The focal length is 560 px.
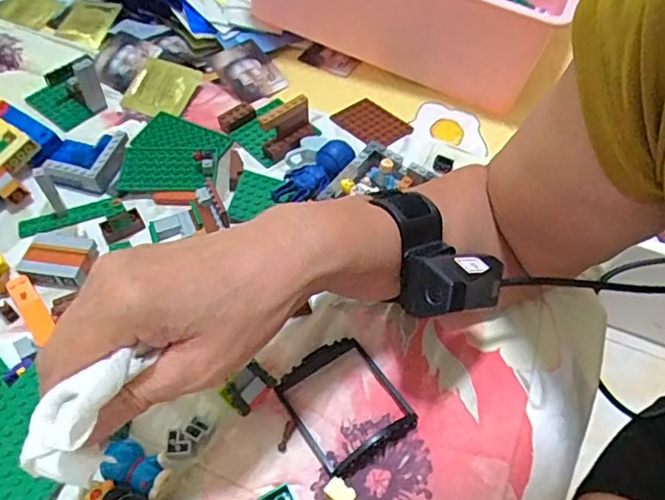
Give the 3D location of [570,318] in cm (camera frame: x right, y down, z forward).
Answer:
(17.2, 5.0, 40.8)

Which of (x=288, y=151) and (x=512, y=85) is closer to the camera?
(x=288, y=151)

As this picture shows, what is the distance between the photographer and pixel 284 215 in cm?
29.7

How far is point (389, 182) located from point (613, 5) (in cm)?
22.7

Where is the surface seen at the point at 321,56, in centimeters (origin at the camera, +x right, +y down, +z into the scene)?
(-1.2, -20.2, 58.8)

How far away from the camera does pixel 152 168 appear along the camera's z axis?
478mm

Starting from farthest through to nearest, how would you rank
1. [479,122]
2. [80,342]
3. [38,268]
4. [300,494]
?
[479,122] > [38,268] > [300,494] > [80,342]

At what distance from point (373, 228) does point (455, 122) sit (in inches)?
10.07

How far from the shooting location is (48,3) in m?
0.636

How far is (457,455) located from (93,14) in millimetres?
574

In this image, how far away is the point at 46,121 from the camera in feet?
1.696

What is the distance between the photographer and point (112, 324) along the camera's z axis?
232mm

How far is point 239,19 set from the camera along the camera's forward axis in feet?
1.878

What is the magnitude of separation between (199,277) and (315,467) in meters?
0.154

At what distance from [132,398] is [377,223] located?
0.156 metres

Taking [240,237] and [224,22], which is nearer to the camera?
[240,237]

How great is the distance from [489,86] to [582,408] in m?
0.311

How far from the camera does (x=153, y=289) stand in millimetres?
236

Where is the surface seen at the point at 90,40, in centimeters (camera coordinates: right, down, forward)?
(-26.1, -22.6, 61.0)

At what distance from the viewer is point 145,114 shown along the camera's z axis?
530 mm

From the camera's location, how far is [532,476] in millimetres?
340

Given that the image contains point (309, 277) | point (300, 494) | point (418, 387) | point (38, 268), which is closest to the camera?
point (309, 277)

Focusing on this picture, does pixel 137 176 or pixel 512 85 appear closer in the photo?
pixel 137 176
